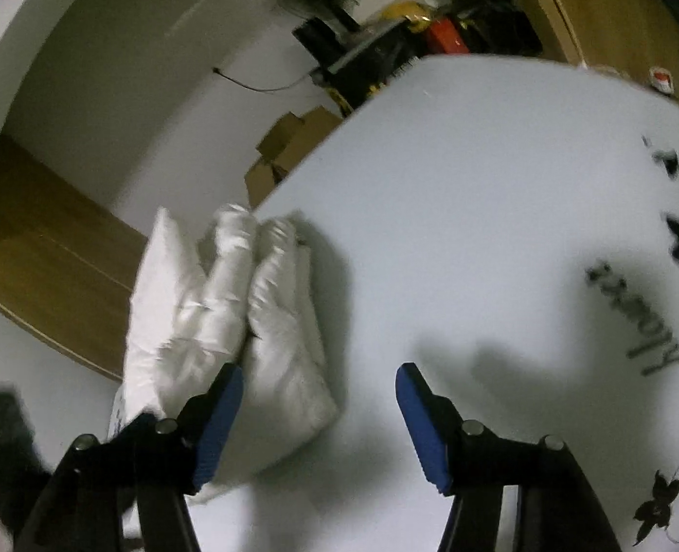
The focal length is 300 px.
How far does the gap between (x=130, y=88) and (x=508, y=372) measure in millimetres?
2049

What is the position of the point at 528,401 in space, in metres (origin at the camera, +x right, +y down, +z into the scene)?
(0.090, 0.057, 0.111)

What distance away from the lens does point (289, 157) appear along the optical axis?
1.225m

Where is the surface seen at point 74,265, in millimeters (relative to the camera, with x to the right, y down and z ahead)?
(-1179, -68, 948)

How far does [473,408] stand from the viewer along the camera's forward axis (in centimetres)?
12.7

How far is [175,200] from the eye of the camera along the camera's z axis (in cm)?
170.4

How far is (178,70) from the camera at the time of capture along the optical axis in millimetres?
1244

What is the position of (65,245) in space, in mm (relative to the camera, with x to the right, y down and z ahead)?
(-1265, -167, 951)

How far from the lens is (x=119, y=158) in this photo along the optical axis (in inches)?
55.14

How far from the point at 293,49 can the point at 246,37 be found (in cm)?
29.3

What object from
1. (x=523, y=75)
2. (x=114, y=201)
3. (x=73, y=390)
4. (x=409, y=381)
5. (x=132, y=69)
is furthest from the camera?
(x=114, y=201)

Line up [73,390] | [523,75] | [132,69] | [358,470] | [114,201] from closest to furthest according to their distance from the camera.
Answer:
1. [358,470]
2. [523,75]
3. [73,390]
4. [132,69]
5. [114,201]

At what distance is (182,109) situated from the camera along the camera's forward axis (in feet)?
4.577

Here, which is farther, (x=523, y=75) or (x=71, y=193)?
(x=71, y=193)

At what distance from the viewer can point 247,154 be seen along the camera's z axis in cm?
169.0

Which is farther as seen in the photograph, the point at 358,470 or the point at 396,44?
the point at 396,44

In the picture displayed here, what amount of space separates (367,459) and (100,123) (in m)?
2.102

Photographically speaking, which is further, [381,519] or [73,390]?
[73,390]

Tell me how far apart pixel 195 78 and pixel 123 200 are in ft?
2.999

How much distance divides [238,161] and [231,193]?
8.77 inches

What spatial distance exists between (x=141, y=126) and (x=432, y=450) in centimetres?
200.5

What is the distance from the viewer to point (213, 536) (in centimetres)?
16.4

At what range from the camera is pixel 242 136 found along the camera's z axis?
161.4 cm
